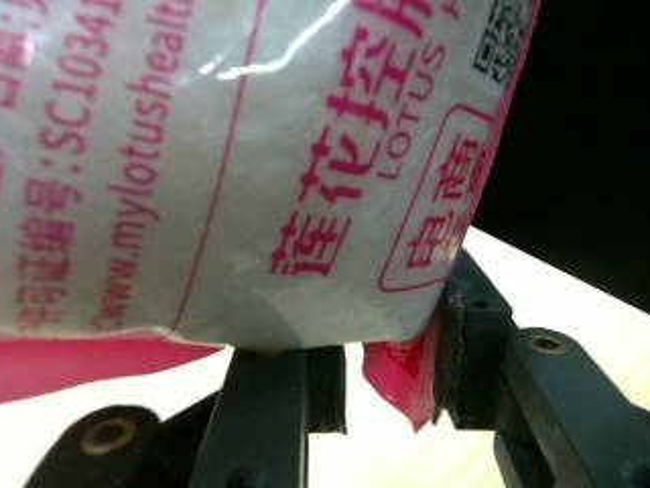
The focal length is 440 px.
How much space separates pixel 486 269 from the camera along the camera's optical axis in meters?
0.29

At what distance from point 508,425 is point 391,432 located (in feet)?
0.38

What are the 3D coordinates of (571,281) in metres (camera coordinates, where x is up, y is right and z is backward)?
(-0.026, 0.170, -0.295)

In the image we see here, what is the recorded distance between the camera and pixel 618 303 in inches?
11.06

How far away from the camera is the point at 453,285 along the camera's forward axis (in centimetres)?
8.0

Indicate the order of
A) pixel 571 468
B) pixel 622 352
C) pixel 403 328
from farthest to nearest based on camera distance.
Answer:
pixel 622 352, pixel 403 328, pixel 571 468

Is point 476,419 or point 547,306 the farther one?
point 547,306

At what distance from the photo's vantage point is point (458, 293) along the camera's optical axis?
0.252ft

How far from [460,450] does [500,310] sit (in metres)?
0.13

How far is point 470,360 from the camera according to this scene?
74 mm

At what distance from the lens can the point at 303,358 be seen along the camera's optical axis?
0.07 metres

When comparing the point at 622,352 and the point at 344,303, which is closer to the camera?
the point at 344,303

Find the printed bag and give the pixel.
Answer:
(167, 153)

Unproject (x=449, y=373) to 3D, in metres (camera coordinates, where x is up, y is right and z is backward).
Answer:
(-0.023, 0.022, -0.077)

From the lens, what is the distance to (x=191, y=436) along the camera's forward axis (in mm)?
65

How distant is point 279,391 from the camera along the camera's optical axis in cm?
6.1
